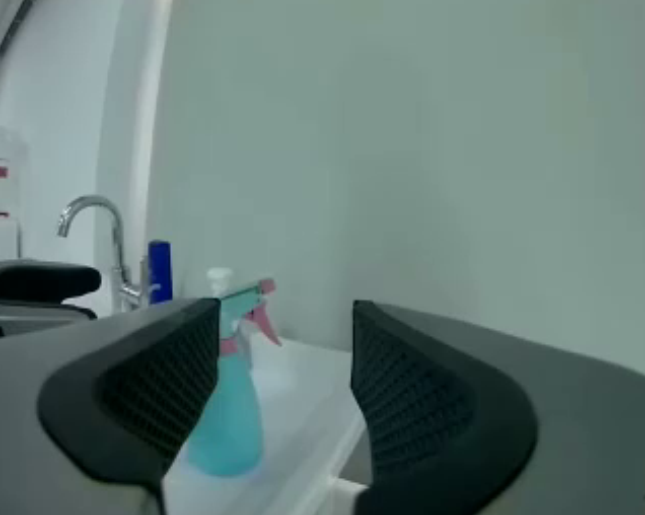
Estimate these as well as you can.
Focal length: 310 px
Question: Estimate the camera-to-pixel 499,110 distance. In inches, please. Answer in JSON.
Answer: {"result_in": 16.2}

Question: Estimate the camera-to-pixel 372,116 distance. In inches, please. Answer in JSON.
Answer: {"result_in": 19.7}

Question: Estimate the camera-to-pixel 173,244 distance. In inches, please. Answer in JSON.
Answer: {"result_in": 30.8}

